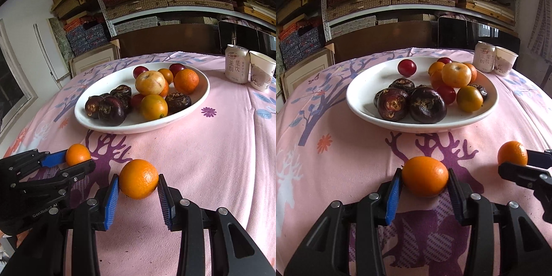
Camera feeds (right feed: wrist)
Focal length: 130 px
What's the z-distance of the point at x=320, y=175 from the camera? Answer in millimeters. Number only.
130
please estimate depth for the oval orange fruit at x=425, y=176
Answer in millimeters. Number only.
97
What's the camera's distance to the point at x=429, y=136? Answer in millimeters. Number only.
162
Looking at this photo, what's the depth of the drink can at x=484, y=56? Answer in millimeters. Number only.
272
Work out which of the point at x=427, y=103 and the paper cup at x=505, y=61 is closer to the camera.
point at x=427, y=103
